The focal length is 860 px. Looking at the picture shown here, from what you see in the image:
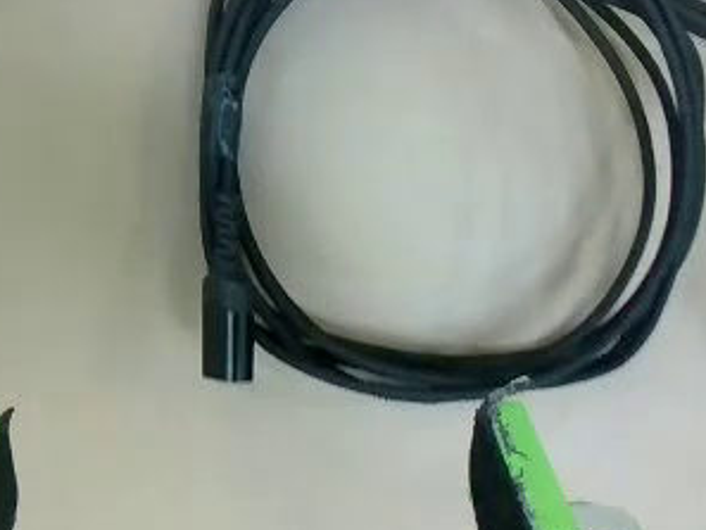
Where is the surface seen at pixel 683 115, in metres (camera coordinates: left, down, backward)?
(-0.107, -0.045, -0.260)

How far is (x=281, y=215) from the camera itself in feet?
0.902

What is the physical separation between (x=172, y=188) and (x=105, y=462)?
0.325ft

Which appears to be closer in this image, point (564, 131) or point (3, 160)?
point (3, 160)

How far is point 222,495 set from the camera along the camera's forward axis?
294 mm

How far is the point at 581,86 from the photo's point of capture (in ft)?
0.919

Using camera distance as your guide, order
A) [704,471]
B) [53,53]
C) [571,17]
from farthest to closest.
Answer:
[704,471] > [571,17] > [53,53]

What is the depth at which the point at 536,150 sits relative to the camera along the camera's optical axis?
0.927ft

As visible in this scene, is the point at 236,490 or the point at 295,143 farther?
the point at 236,490

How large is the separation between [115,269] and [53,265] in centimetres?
2.1

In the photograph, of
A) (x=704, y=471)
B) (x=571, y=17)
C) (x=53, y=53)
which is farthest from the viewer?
(x=704, y=471)

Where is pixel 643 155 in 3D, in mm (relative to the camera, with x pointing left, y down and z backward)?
(-97, -34, -274)

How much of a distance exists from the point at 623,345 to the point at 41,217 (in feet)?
0.653

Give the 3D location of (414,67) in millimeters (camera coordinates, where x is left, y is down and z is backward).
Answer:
(-21, -63, -271)

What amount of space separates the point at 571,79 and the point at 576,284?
70mm

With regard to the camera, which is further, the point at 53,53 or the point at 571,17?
the point at 571,17

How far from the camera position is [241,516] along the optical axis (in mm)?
297

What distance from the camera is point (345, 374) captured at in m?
0.278

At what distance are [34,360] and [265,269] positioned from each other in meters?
0.085

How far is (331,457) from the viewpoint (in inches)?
11.66

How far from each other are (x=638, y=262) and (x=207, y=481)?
16.6 cm

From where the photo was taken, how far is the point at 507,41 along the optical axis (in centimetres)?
27.3

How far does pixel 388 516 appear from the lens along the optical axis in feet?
0.998
